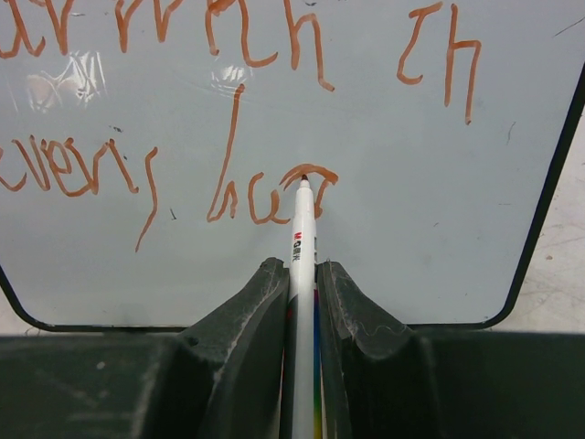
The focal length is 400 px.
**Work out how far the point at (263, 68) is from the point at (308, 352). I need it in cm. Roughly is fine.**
around 12 cm

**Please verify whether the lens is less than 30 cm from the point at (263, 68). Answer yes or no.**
yes

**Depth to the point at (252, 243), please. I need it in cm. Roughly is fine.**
around 21 cm

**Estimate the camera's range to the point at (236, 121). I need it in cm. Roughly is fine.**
around 18 cm

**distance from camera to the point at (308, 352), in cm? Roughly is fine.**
around 11 cm

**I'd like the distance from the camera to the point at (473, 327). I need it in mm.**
around 246 mm

